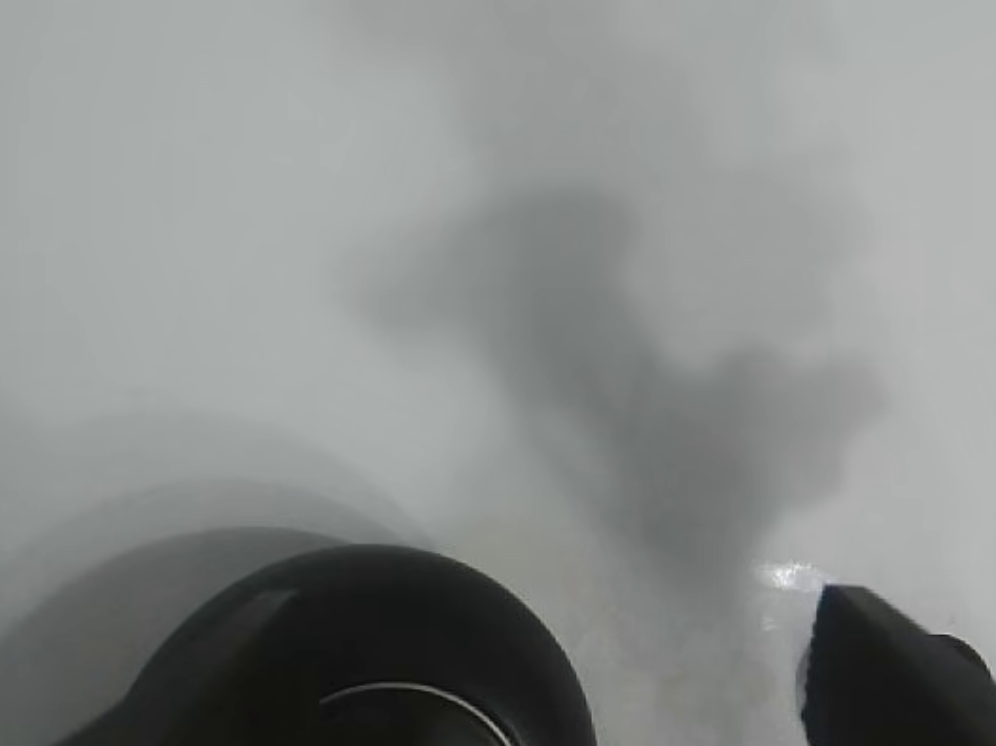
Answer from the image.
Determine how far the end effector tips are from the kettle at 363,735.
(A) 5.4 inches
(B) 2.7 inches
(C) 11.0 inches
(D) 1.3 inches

A

